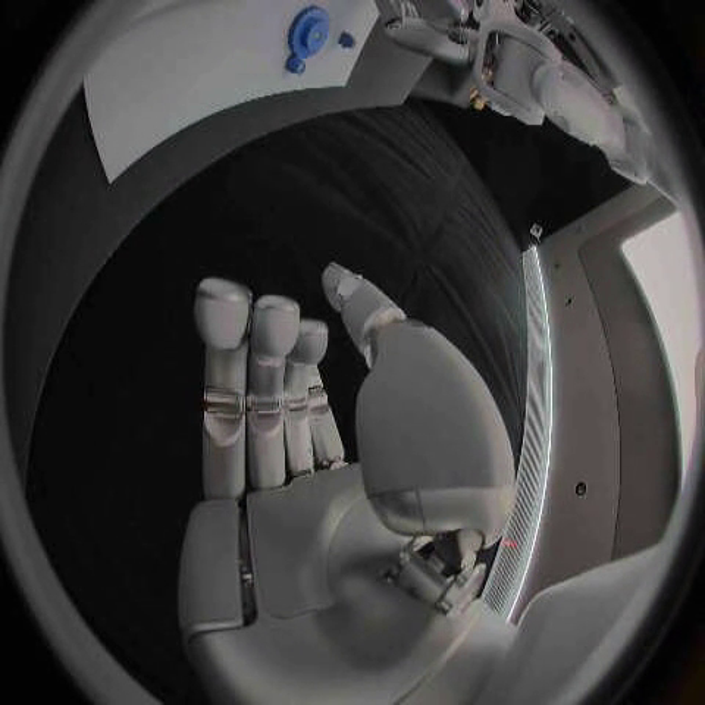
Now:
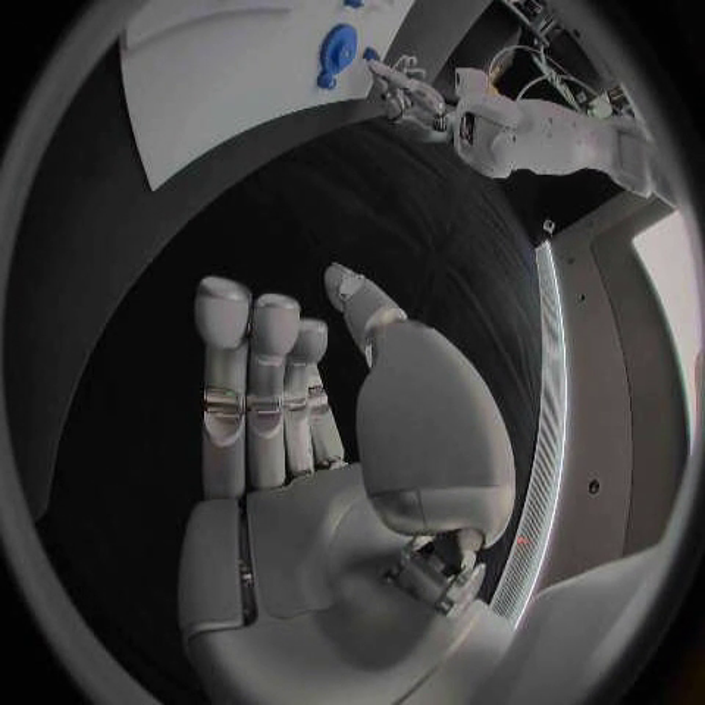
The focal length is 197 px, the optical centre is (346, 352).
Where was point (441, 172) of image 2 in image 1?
[428, 173]
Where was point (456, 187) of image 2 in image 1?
[443, 188]
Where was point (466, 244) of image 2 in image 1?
[452, 245]
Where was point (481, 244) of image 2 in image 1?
[467, 246]
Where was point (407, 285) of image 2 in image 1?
[390, 285]
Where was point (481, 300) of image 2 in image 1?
[466, 301]
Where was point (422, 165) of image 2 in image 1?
[408, 165]
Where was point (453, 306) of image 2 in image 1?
[437, 307]
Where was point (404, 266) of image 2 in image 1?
[387, 265]
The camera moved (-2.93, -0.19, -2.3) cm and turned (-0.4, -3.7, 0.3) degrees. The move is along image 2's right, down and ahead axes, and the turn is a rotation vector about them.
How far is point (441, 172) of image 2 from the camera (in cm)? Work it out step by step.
Match in image 1: (428, 173)
Lens distortion: too large to triangulate
Depth by eye ~ 112.1 cm
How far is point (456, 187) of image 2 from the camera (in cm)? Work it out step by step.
Match in image 1: (443, 188)
Lens distortion: too large to triangulate
Depth by eye ~ 117.8 cm
